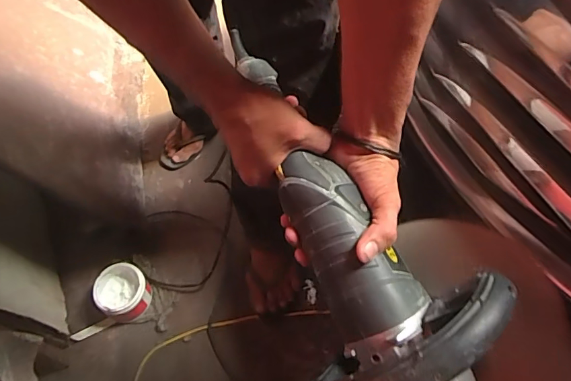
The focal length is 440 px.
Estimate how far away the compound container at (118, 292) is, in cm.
94.2
